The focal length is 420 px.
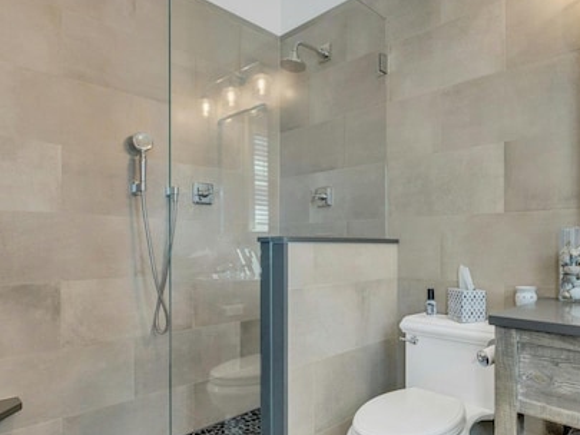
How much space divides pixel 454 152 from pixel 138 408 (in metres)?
2.10

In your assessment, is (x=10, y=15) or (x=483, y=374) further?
(x=10, y=15)

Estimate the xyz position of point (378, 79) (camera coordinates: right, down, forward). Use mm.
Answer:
(515, -782, 2388)

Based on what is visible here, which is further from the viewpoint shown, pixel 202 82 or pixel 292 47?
pixel 292 47

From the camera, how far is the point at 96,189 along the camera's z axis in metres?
2.29

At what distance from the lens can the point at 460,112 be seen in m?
1.97

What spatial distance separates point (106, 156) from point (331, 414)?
169 cm

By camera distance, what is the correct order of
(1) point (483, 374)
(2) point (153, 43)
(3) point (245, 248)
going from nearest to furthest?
(1) point (483, 374)
(3) point (245, 248)
(2) point (153, 43)

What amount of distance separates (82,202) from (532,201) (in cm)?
210

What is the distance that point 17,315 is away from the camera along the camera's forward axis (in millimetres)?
2046

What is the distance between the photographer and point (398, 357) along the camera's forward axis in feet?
7.12

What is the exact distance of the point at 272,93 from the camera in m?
2.50

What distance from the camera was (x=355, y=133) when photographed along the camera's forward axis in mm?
2462

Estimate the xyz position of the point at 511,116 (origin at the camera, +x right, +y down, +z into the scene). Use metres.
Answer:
(0.99, -0.45, 1.77)

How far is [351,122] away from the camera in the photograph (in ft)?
8.15

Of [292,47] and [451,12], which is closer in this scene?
[451,12]

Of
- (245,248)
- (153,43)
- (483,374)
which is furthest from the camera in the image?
(153,43)

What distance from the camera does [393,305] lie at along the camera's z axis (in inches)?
85.8

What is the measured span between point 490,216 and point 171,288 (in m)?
1.50

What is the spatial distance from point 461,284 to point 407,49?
1302mm

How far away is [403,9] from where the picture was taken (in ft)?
7.53

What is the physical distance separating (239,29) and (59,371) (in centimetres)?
192

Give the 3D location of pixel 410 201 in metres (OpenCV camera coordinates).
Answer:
(0.64, -0.09, 2.17)
